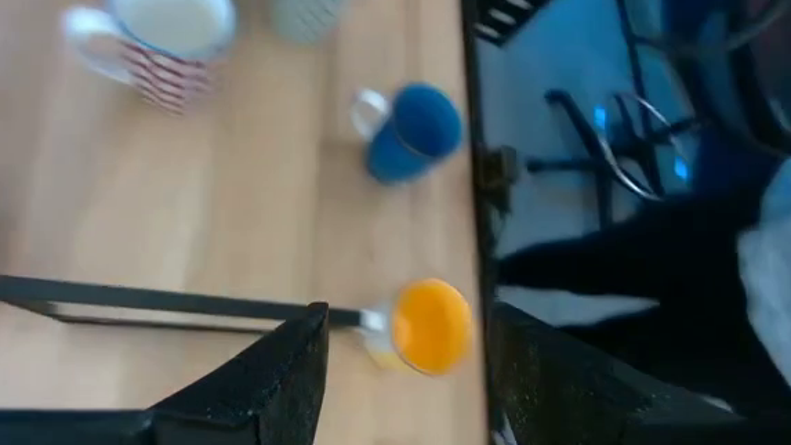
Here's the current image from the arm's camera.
need to line up on the orange mug at <431, 324>, how much each way
Report lengths in mm. No need to be exact. Number only. Use signs: + is left and up. -48, -152
Robot, how far are your fingertips from the blue mug at <412, 126>, in mm? No need to be exact. Number only. 401
How far in front of the end effector tip, along its axis, is the orange mug at <431, 324>, in mm? No need to be exact. Number only. 257
